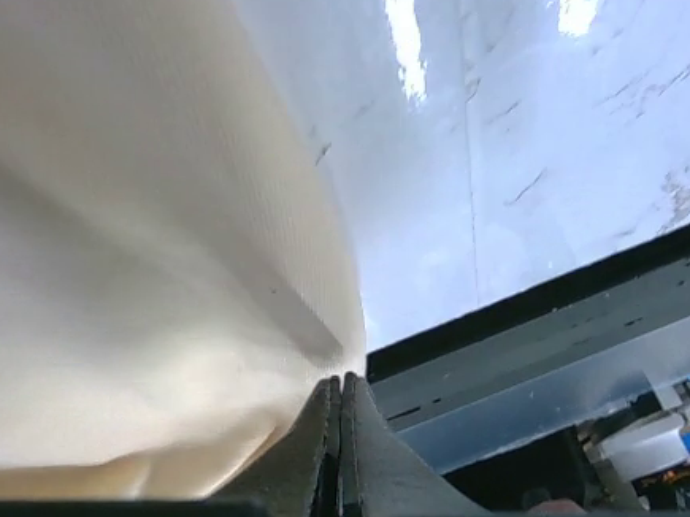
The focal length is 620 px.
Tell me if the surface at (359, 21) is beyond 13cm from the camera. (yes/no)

No

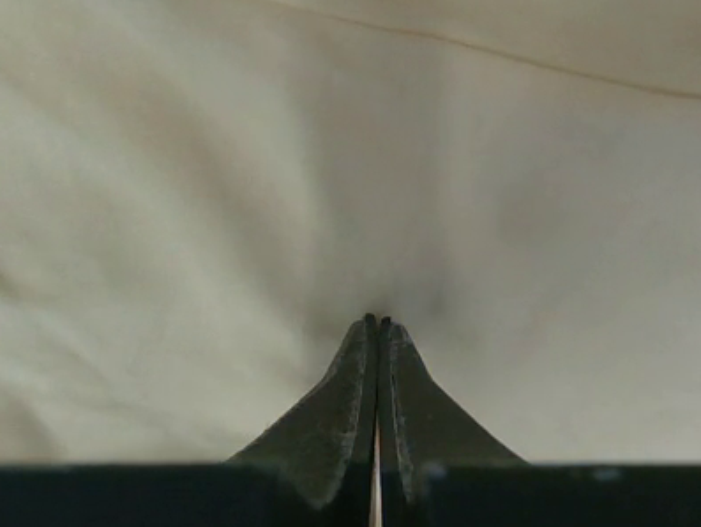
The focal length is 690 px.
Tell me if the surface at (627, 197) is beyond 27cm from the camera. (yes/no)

No

